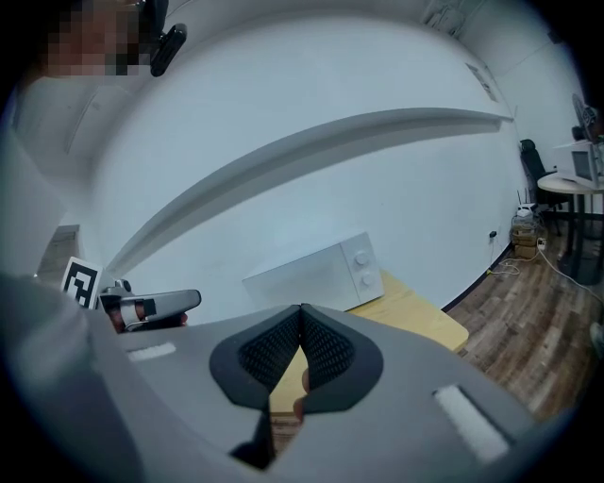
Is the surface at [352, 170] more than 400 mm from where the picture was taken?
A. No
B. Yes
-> B
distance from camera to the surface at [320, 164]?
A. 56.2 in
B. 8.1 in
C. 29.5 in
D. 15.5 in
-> C
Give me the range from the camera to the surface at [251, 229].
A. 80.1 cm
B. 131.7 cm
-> A
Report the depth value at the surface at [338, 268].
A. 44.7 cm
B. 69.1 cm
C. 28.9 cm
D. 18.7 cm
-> A
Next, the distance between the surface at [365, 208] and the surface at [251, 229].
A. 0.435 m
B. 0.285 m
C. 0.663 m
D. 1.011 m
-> C
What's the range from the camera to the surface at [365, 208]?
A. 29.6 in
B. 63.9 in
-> A
